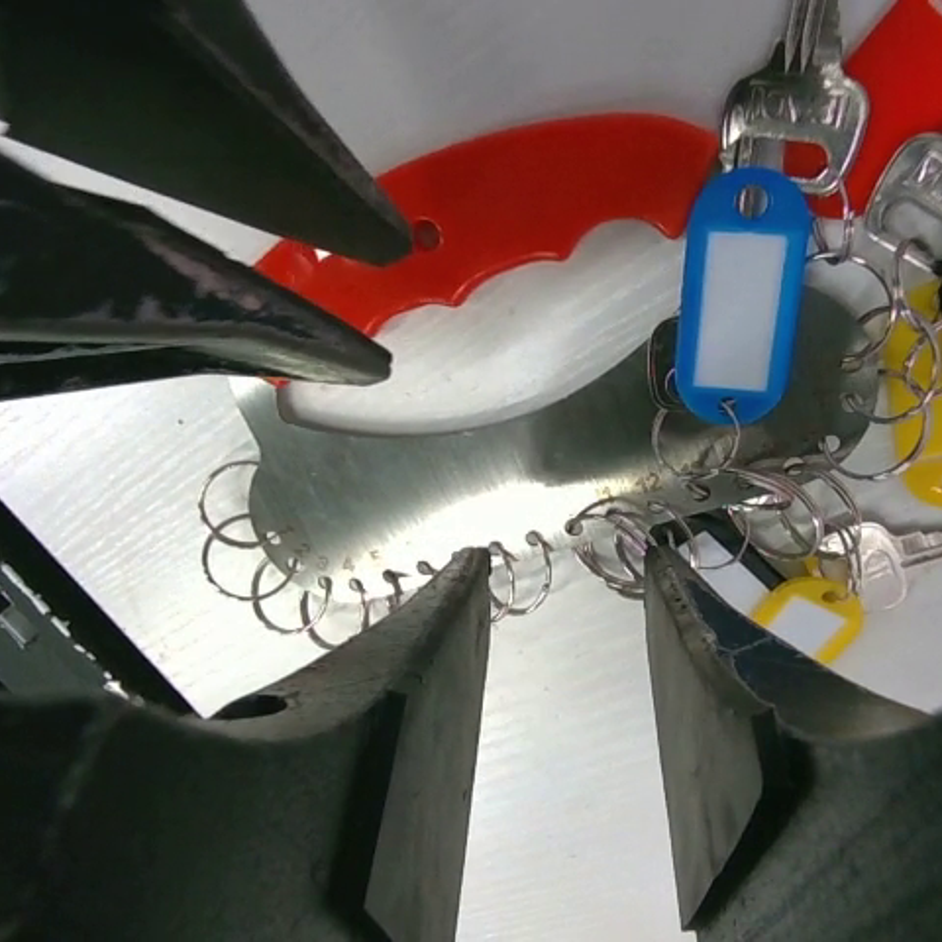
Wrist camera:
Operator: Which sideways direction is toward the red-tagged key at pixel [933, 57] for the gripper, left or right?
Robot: Right.
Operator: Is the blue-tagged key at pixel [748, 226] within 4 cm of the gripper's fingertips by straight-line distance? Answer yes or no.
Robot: No.
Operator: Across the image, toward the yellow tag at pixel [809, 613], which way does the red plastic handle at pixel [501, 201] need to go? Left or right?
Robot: Right.
